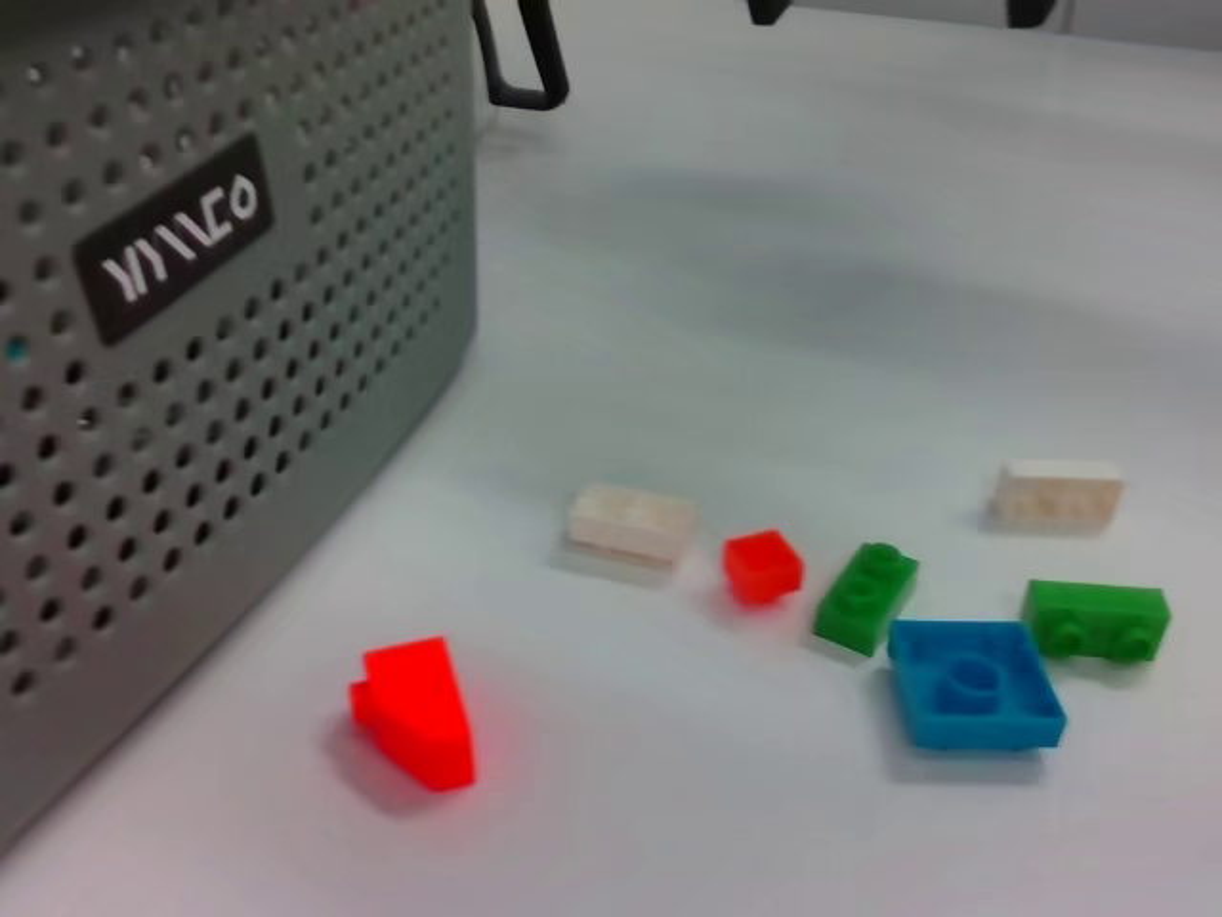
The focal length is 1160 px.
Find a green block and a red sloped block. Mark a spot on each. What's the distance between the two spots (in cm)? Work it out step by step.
Green block: pixel (863, 600), depth ≈ 28.1 cm
Red sloped block: pixel (405, 702), depth ≈ 24.9 cm
Offset in the image plane ≈ 10.7 cm
Depth offset = 28.1 - 24.9 = 3.2 cm
Distance = √(offset in the image plane² + depth offset²) = √(10.7² + 3.2²) = 11.2 cm
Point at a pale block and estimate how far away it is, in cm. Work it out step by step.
Position in the image: (617, 520)
Opposite edges: (572, 510), (691, 536)
Apparent size = √((691 - 572)² + (536 - 510)²) = 122 px
Physical size ≈ 3.3 cm
Distance = focal length · physical size / apparent size = 1160 · 3.3 / 122 = 31.4 cm
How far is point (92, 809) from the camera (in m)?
0.243
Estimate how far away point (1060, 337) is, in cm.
41.9
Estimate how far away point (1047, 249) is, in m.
0.481
